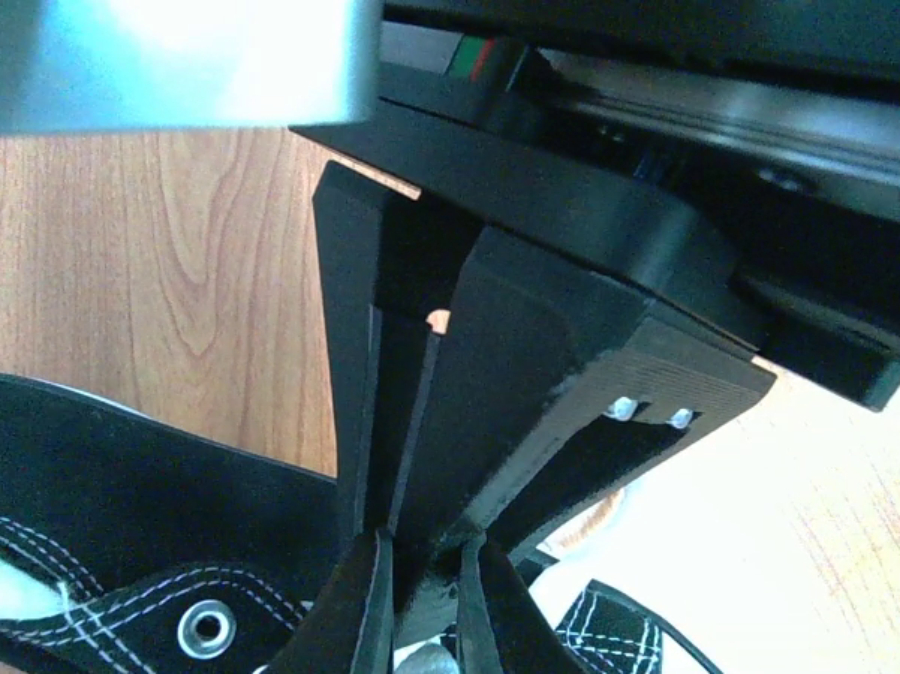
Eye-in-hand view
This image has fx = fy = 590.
Up or down, in the image from the gripper's camera, to point the fingers at the metal eyelet seen at 207,625?
Answer: down
Tell me the along-axis distance from the gripper's tips to the metal eyelet seen at 207,625. Answer in centimeters. Digits only.
Answer: 0.9
Before grasping the metal eyelet seen at 207,625, does the gripper need to go left? (yes/no)
Answer: yes
